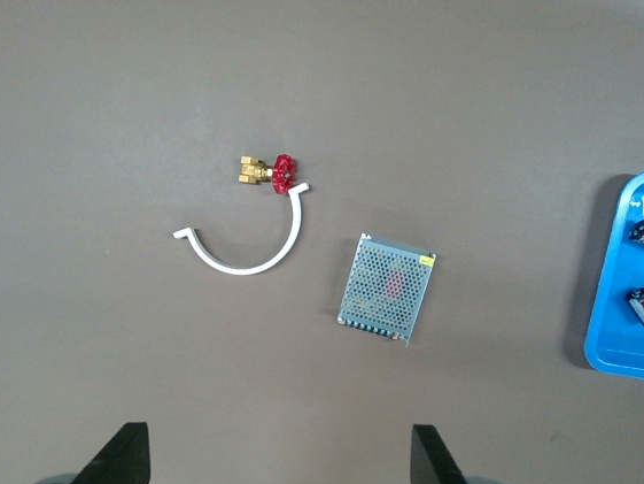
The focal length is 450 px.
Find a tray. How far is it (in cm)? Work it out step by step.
Location: (621, 347)
Opposite edges: (627, 183), (627, 375)
Apparent span = 375 - 183 = 192 px
Actual span ~ 25.0 cm
Depth = focal length * actual span / apparent span = 450 * 25.0 / 192 = 58.6 cm
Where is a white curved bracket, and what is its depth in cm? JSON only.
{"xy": [187, 232], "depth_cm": 62.6}
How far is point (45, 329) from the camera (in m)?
0.68
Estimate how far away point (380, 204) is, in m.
0.61
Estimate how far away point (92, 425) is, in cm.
70.0
